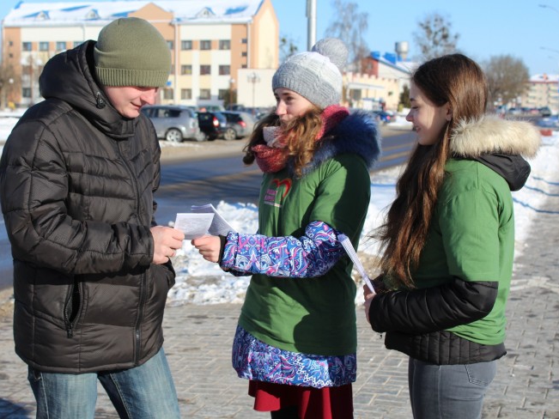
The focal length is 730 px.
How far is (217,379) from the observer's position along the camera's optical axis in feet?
15.7

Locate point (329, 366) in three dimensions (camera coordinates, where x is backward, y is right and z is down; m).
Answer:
(-2.78, 0.19, 0.59)

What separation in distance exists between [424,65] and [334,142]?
1.52 ft

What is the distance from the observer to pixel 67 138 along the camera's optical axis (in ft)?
7.70

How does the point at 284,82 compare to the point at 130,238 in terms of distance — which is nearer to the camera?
the point at 130,238

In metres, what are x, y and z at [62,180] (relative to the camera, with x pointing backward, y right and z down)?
(-2.30, -0.68, -0.09)

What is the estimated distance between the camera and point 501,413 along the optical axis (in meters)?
4.25

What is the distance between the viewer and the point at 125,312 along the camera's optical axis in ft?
8.19

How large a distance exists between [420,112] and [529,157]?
382 mm

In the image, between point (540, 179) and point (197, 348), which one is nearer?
point (197, 348)

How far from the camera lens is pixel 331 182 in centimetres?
269

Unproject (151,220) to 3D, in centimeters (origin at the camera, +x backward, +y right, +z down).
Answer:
(-276, -48, 4)

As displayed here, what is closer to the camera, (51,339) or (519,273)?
(51,339)

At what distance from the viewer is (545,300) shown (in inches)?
275

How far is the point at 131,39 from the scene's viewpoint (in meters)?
2.44

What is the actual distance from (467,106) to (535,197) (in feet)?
47.2

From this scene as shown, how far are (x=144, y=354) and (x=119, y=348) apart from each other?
4.8 inches

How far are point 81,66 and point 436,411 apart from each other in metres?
1.62

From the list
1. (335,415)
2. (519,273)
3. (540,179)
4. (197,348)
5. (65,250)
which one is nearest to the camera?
(65,250)

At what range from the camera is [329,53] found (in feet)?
10.5

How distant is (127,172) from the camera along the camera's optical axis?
2.50 meters

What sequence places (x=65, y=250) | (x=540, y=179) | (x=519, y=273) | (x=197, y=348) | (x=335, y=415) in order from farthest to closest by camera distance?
1. (x=540, y=179)
2. (x=519, y=273)
3. (x=197, y=348)
4. (x=335, y=415)
5. (x=65, y=250)

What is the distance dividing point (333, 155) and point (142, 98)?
73 cm
